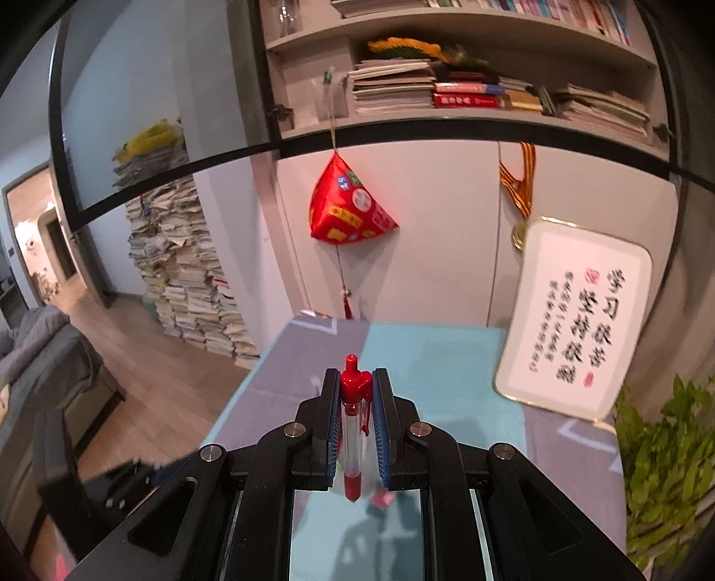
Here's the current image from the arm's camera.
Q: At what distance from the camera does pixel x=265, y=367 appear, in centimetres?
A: It's about 45.1 cm away.
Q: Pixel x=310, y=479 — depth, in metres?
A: Its depth is about 0.065 m.
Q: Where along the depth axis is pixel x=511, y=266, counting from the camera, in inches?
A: The depth is 22.4 in.
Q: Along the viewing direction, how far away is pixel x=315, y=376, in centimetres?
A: 42.5 cm or so.
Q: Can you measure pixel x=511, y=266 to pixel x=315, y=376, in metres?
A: Best guess: 0.496 m.
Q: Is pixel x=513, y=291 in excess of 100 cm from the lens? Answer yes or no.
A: no
